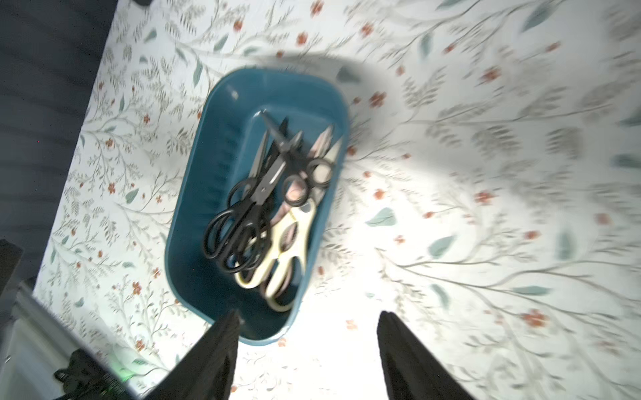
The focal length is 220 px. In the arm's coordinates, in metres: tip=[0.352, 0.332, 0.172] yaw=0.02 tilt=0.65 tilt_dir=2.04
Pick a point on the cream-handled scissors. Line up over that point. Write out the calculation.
Cream-handled scissors: at (299, 217)
Where the gripper would land: (358, 261)
Error right in the image ≈ -0.063 m
Error up in the image ≈ 0.045 m
Image right, in the arm's axes = (cos(yaw), sin(yaw)) = (cos(0.02), sin(0.02)) = (1.000, 0.020)
Image up, in the arm's axes = (-sin(yaw), cos(yaw)) = (-0.020, 1.000)
Move = error right × image right + error up × image up = -0.063 × (1.000, 0.020) + 0.045 × (-0.020, 1.000) = (-0.064, 0.044) m
Goal = tip + move = (0.352, 0.332) + (-0.064, 0.044) = (0.288, 0.376) m
Length of the move = √((-0.064)² + 0.044²) = 0.078 m
Lined up already (within 0.02 m)? 0.078 ≥ 0.02, so no
